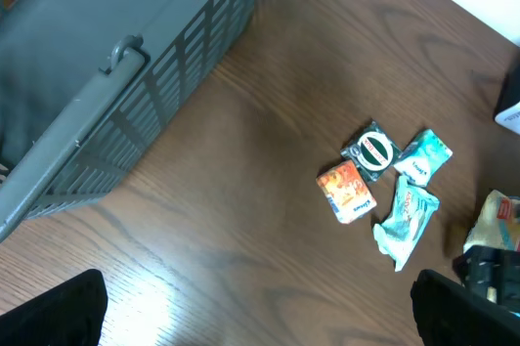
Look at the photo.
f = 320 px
The basket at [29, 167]: lateral and vertical shift needed to align the TCP? Round it. Spell it out.
=> Left: ten centimetres / up: one centimetre.
In which lateral direction, left or right, does the package at [398, 233] sit relative to the gripper?
=> Right.
Along the approach axis only, how far from the fingertips to the basket? Round it. Spell it out.
=> Six centimetres.
The package at [398, 233]: still ahead of the fingertips after they advance 40 centimetres in the direction they face?
=> Nope.
